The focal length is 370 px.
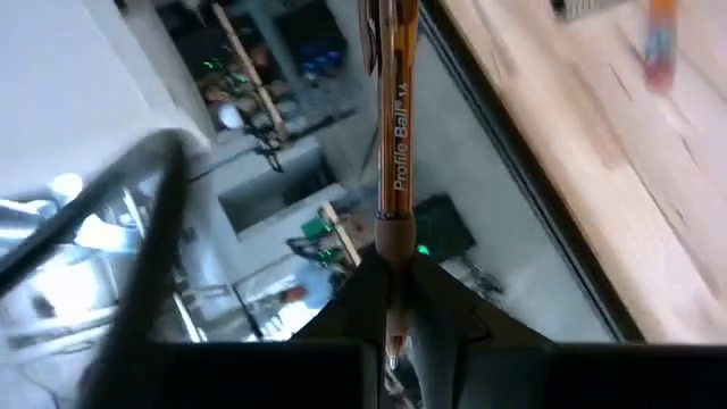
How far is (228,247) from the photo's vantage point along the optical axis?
3.48m

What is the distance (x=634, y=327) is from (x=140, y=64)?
0.47 metres

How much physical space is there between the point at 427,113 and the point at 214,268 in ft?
7.96

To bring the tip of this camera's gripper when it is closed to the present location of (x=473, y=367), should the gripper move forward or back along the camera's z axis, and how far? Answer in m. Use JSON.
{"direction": "back", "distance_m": 0.057}

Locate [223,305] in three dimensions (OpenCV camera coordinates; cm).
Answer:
(-132.9, 89.8, 340.4)

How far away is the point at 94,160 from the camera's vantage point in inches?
10.32

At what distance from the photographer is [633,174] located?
0.931 ft

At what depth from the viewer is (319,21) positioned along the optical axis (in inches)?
112.77

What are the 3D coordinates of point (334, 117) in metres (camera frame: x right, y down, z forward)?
(-0.300, -0.859, 3.481)

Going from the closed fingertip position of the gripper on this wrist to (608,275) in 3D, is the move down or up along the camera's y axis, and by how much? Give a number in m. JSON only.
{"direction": "down", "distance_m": 0.049}

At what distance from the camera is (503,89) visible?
372mm

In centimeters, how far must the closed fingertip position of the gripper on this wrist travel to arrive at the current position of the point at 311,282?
331.6

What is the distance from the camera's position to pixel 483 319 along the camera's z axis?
0.07m

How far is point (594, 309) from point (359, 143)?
3381 millimetres

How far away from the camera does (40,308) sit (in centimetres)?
261.0

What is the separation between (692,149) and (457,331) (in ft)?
0.88

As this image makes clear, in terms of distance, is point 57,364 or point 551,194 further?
point 57,364

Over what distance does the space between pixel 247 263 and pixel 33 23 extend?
3.44m

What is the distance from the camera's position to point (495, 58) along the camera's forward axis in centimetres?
36.0

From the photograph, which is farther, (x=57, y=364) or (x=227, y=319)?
(x=227, y=319)

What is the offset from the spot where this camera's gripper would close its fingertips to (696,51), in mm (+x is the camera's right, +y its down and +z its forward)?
(179, -109, 99)

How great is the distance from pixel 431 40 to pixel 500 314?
410mm

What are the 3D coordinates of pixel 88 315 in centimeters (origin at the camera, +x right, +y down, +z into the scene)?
(-205.9, 79.0, 269.0)

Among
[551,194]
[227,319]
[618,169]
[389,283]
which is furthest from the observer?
[227,319]

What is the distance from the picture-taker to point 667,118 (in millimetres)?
241

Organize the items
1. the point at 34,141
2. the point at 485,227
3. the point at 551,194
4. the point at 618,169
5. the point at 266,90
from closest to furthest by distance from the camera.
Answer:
the point at 34,141 → the point at 618,169 → the point at 551,194 → the point at 485,227 → the point at 266,90
